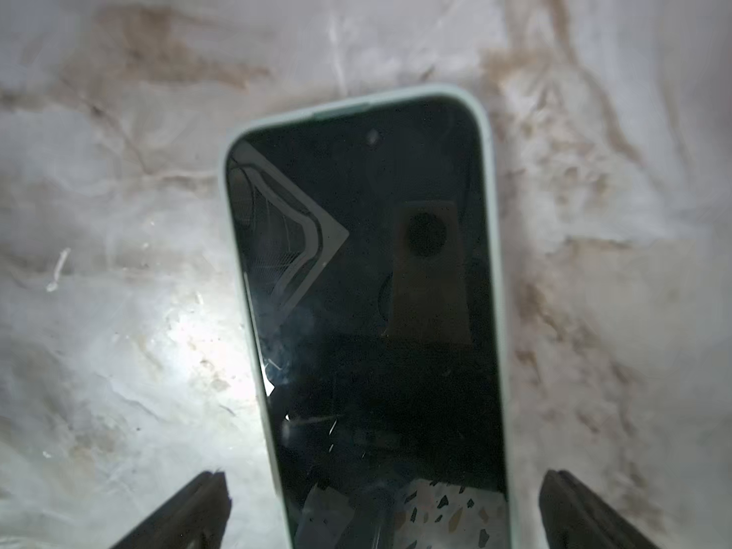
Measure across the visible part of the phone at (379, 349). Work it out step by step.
True span ≈ 7.9 cm
Edges: (251, 361), (504, 339)
Span in the image = √((504 - 251)² + (361 - 339)²) = 254 px
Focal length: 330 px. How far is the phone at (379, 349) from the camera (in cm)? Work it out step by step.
Distance = focal length · true span / span in the image = 330 · 7.9 / 254 = 10.3 cm
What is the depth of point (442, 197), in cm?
8.9
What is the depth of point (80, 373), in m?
0.119
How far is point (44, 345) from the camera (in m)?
0.118
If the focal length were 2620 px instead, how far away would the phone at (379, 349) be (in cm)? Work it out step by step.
Distance = focal length · true span / span in the image = 2620 · 7.9 / 254 = 81.5 cm
